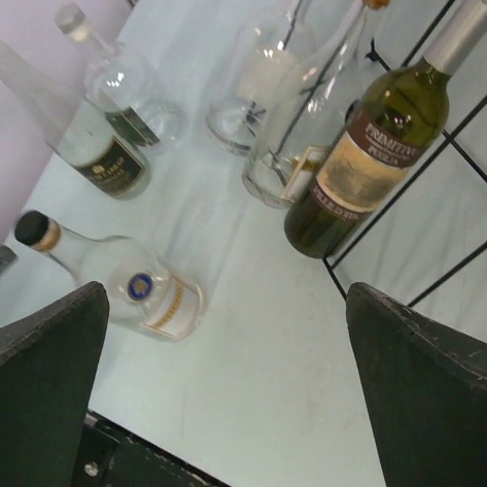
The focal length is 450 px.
1. Which is horizontally closer to the left edge of the image, the wine bottle near 394,127 or the black cap near 31,229?
A. the wine bottle
B. the black cap
B
2. Turn this photo upside down. Is the wine bottle near 394,127 then to the left or right of the gripper?
A. left
B. right
A
